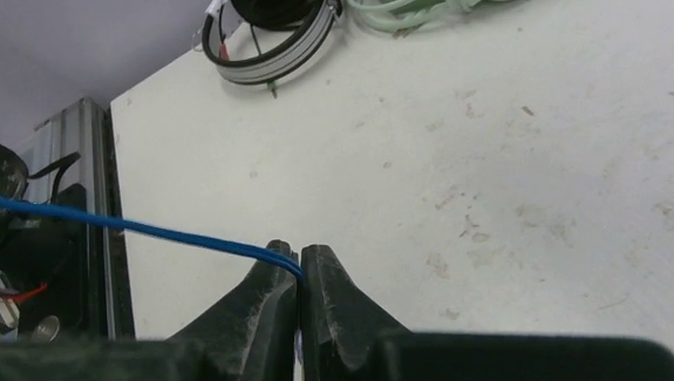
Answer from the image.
The real-world distance between point (525, 56) and point (467, 29) is approximately 7.1 centimeters.
The direct distance between point (542, 244) and point (312, 319) works out to 25.4 centimeters.
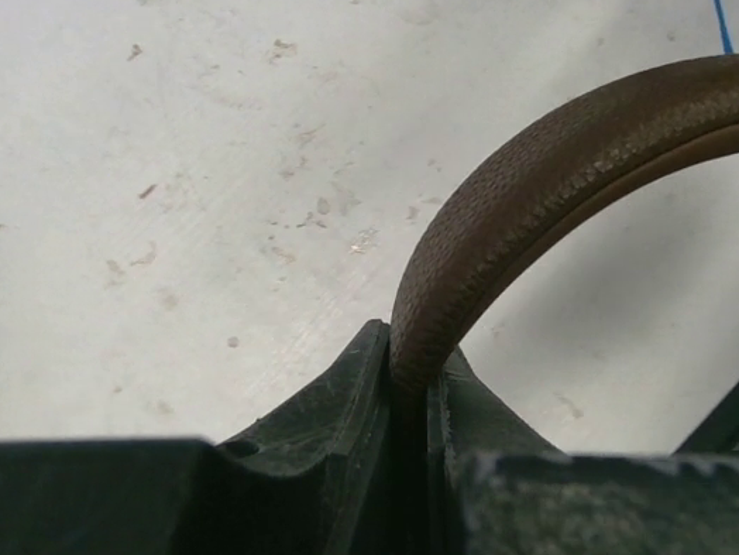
The real-world distance between point (174, 134) and point (124, 143) is approximately 3.2 centimeters.
The direct distance between point (704, 284) and point (51, 92) works out to 43.2 centimeters.
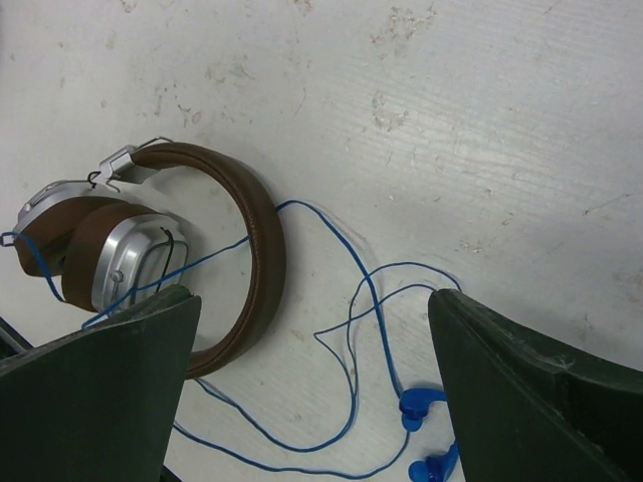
The real-world distance between point (442, 33) and point (164, 243) is approximately 20.5 centimeters.
The direct distance between point (170, 78) and point (463, 65) works out to 20.8 centimeters.
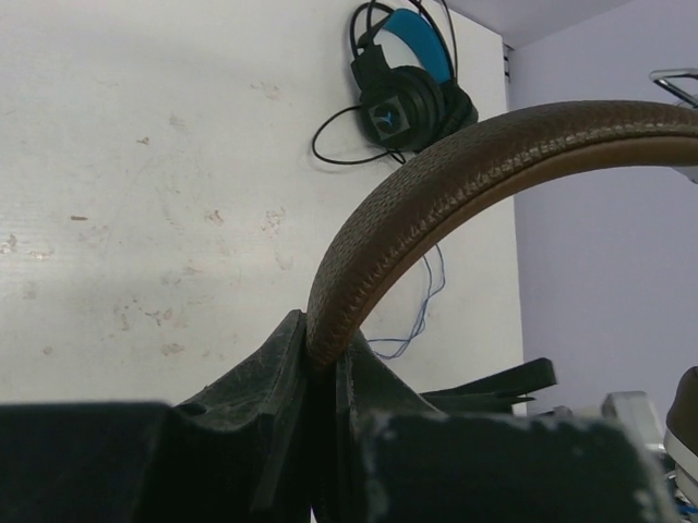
The real-world distance between point (97, 39) and point (578, 62) is approximately 76.9 centimeters.
The direct distance between point (524, 49) and point (242, 304) works out to 75.7 centimeters.
